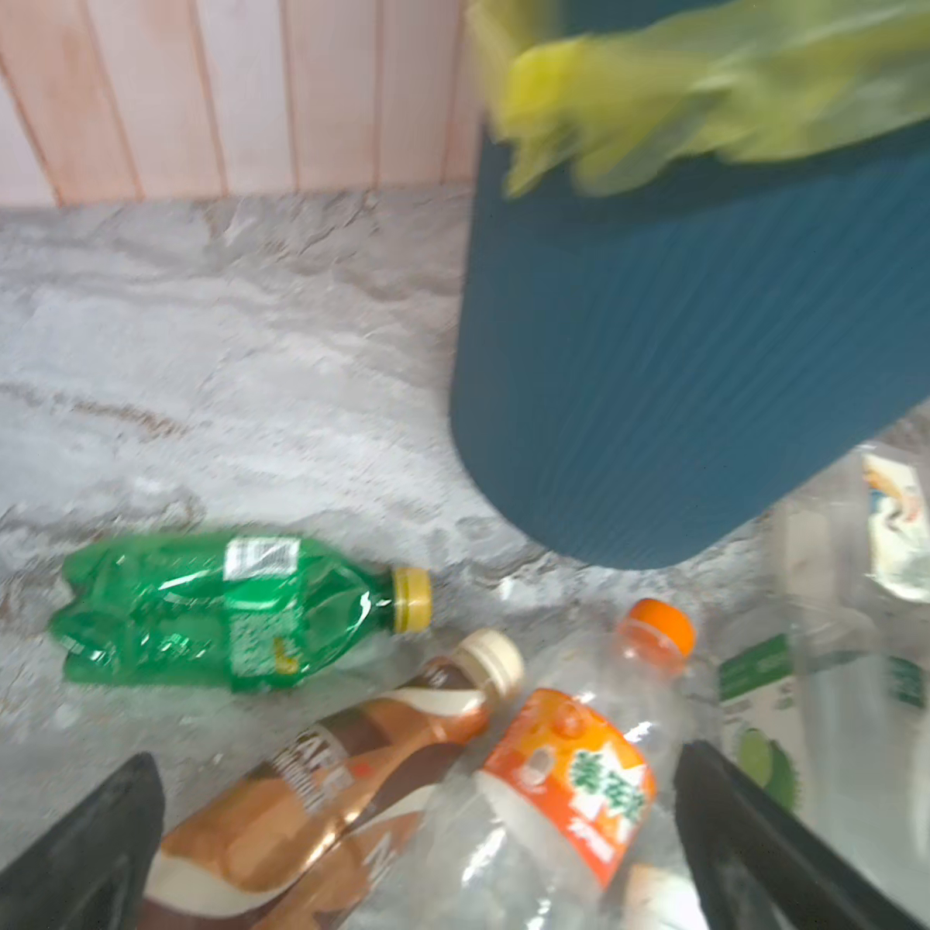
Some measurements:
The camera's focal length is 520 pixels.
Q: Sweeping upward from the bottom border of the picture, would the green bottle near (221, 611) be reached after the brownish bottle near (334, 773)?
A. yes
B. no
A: A
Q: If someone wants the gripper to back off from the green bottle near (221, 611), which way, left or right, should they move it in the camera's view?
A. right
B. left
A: A
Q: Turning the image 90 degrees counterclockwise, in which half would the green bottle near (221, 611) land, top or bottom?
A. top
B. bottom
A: B
